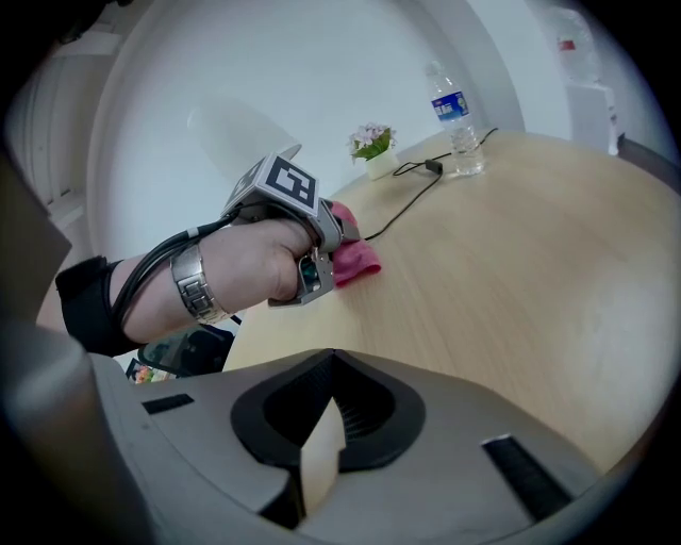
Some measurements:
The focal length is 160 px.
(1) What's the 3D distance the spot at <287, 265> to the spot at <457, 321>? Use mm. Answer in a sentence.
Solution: It's about 170 mm.
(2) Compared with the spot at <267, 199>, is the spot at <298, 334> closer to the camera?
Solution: No
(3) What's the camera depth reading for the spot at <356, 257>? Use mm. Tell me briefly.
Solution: Somewhere near 246 mm.
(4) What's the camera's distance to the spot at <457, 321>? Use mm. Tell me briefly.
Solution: About 128 mm.
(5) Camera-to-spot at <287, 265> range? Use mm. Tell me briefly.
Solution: 143 mm or so.
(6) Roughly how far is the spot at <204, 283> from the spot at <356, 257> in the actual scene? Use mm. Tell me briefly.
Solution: Around 199 mm.
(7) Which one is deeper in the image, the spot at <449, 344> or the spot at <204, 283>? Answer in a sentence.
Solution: The spot at <449, 344> is farther.
